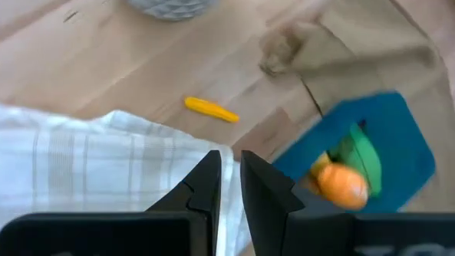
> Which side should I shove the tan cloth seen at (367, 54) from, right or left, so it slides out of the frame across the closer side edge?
Left
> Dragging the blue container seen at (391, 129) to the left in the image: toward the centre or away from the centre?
Toward the centre
